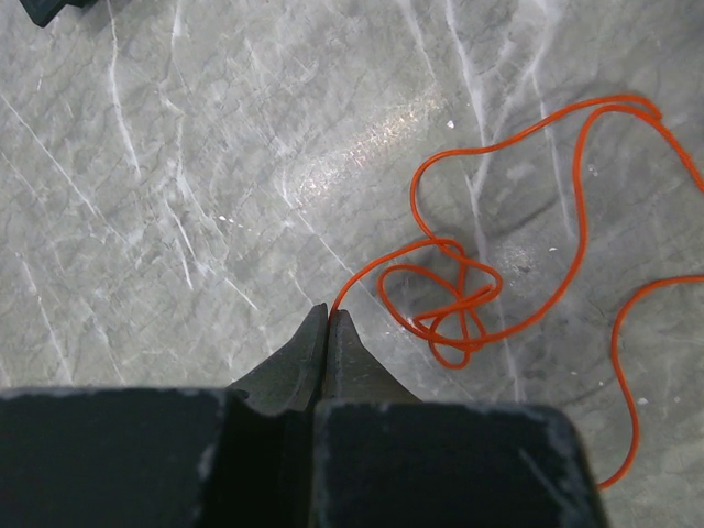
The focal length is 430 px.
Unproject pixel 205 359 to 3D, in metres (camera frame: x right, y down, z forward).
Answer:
(-0.072, 0.045, 0.211)

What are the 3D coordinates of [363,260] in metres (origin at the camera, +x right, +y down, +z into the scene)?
(0.005, -0.003, 0.174)

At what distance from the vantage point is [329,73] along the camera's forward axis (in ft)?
0.517

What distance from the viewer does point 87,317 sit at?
0.738 ft

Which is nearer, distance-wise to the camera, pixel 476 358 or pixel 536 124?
pixel 536 124

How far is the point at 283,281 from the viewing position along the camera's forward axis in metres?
0.187

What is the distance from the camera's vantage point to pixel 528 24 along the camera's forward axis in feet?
0.450

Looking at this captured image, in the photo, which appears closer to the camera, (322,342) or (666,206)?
(322,342)

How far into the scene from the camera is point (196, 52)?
0.169 metres

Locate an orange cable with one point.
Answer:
(453, 303)

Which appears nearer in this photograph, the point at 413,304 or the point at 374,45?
the point at 374,45

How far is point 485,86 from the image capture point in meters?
0.145

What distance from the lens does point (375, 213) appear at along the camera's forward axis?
16.8cm

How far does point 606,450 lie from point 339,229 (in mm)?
138

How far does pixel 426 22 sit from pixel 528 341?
12.2 centimetres

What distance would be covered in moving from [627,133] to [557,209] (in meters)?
0.031

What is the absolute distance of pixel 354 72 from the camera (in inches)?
6.11

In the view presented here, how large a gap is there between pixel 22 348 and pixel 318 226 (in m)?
0.199
